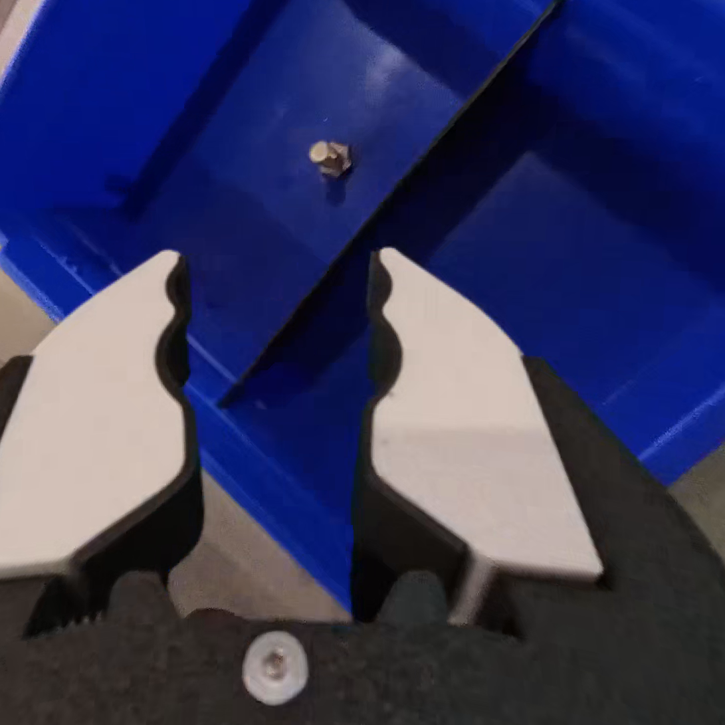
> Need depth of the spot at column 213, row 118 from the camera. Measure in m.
That's 0.267 meters.
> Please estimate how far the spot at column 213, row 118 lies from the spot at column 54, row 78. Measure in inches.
It comes to 3.5 inches.
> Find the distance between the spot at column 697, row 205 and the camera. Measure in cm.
The spot at column 697, row 205 sits about 24.6 centimeters away.
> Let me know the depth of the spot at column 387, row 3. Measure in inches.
About 9.5 inches.
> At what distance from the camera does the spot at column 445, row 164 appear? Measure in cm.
I'd estimate 25.7 centimeters.
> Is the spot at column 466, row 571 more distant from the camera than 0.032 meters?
yes
